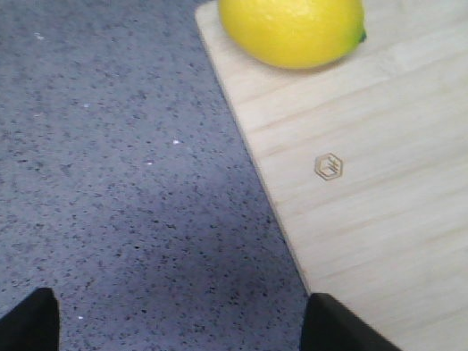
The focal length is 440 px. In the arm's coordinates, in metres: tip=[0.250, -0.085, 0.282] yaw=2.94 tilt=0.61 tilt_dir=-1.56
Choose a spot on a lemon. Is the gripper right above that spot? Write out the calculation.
Lemon: at (287, 33)
Spot straight below the gripper: (212, 311)
Offset right in the image ≈ 0.043 m
Offset up in the image ≈ 0.152 m
Image right, in the arm's axes = (cos(yaw), sin(yaw)) = (cos(2.94), sin(2.94)) = (-0.980, 0.200)
Image up, in the arm's axes = (-sin(yaw), cos(yaw)) = (-0.200, -0.980)
Move = offset right × image right + offset up × image up = 0.043 × (-0.980, 0.200) + 0.152 × (-0.200, -0.980) = (-0.073, -0.140) m
Target = tip + move = (0.250, -0.085) + (-0.073, -0.140) = (0.177, -0.225) m
Length of the move = √((-0.073)² + (-0.140)²) = 0.158 m
Lined up (within 0.02 m)? 0.158 ≥ 0.02, so no
